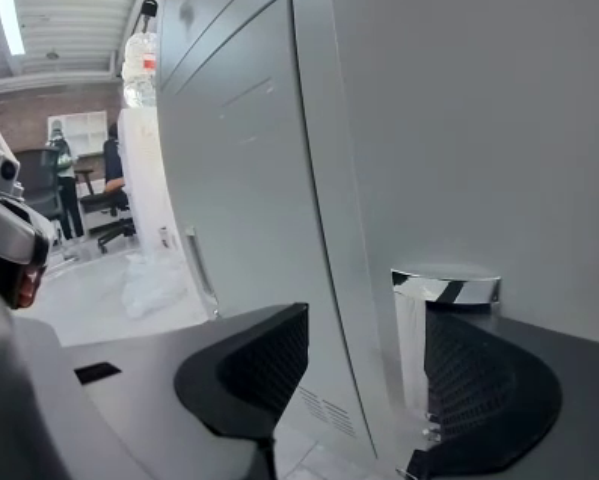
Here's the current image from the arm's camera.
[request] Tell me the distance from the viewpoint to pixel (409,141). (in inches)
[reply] 2.8 in
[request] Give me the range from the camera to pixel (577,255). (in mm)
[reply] 41 mm
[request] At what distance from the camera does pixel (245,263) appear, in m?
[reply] 0.204 m
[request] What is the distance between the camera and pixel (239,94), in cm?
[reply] 13.5 cm
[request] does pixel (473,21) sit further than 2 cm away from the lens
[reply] yes
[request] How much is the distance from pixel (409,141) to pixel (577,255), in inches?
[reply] 2.9 in
